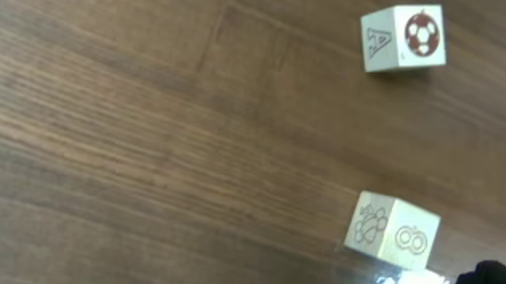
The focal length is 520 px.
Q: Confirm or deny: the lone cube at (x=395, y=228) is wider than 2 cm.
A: yes
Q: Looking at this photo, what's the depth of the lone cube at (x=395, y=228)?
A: 24.8 cm
